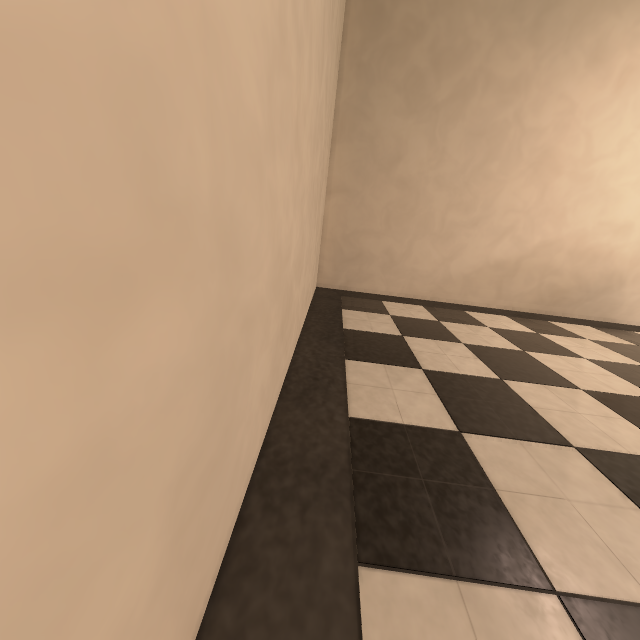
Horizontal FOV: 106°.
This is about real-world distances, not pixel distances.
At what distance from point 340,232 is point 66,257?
3.636 meters

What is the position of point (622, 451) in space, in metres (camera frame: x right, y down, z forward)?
(1.605, 0.698, 1.263)

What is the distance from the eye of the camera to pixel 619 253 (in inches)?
134.69

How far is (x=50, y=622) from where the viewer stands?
21.7 cm

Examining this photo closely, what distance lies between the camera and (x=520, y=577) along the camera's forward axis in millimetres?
736

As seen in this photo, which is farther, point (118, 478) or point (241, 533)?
point (241, 533)

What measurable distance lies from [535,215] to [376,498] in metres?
4.258

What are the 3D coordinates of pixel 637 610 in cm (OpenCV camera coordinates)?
(92.7, 84.8, 69.5)

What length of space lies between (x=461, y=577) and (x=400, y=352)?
143.5cm

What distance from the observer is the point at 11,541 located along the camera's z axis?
0.589ft

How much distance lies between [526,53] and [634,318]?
13.473 feet

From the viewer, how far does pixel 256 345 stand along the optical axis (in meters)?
0.784

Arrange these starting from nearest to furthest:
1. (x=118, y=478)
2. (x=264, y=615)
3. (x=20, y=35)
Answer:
(x=20, y=35), (x=118, y=478), (x=264, y=615)

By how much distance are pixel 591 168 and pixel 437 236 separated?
77.83 inches

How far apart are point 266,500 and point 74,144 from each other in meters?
1.046

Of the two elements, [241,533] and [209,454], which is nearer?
[209,454]

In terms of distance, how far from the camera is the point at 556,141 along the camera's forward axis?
3.004 meters

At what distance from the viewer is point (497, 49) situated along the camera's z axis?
273.4 cm

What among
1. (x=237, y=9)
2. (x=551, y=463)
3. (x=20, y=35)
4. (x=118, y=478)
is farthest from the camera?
(x=551, y=463)

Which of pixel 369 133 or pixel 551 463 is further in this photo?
pixel 369 133

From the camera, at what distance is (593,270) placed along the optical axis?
3527mm

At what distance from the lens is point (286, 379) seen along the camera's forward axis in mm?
1539

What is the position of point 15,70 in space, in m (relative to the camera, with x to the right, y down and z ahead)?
(-0.193, -0.158, 0.151)
